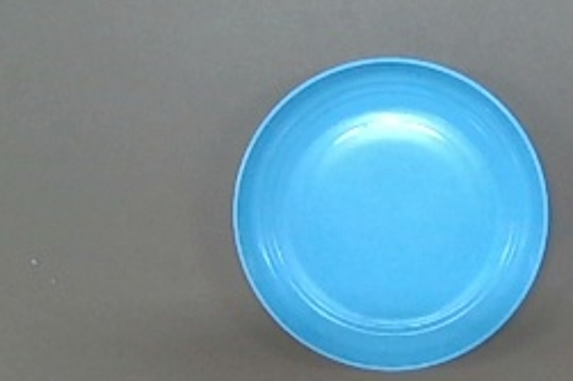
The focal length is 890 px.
| object width the blue plate at pixel column 391, row 185 | 197 mm |
| the blue plate at pixel column 391, row 185 distance to camera | 574 mm |
